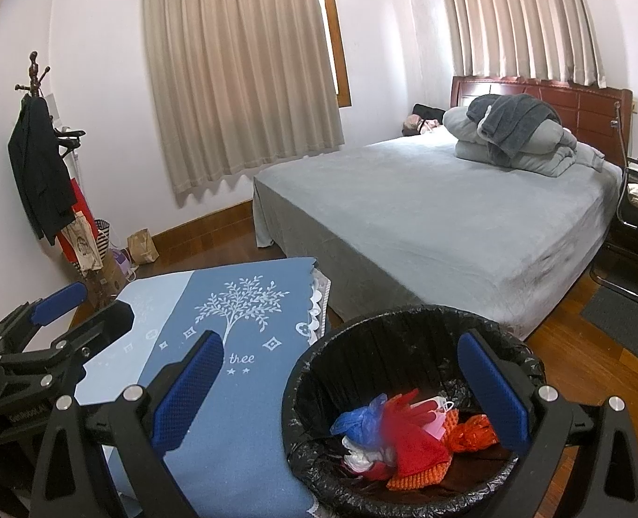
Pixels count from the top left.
(1) How far back is the spot at column 446, row 83 relative to the black liner at column 387, row 322, as seen by the camera? (in inches) Just the number.
Solution: 74.3
(2) Quick one: depth of the spot at column 142, row 313? (in inches) Just the number.
Solution: 23.7
(3) How long would a straight line from the black liner at column 387, row 322 to the blue plastic bag at column 356, row 418 be? (in inches) Just the number.
Solution: 6.5
(4) Estimate how far from the lens the blue cloth at column 246, row 438 is. (in inches) Just the number.
Solution: 12.4
(5) Figure out whether the grey-blue cover at column 433, row 209 or the blue plastic bag at column 356, row 418 is nearer the camera.
Solution: blue plastic bag
(6) Estimate the distance from the camera to the paper bag at column 142, row 245. (in inches) Just the number.
Solution: 79.2
(7) What's the as-the-crow-flies distance from the grey-blue cover at column 433, row 209 to the blue cloth at column 246, row 438? (in inches) Just the number.
Solution: 33.5
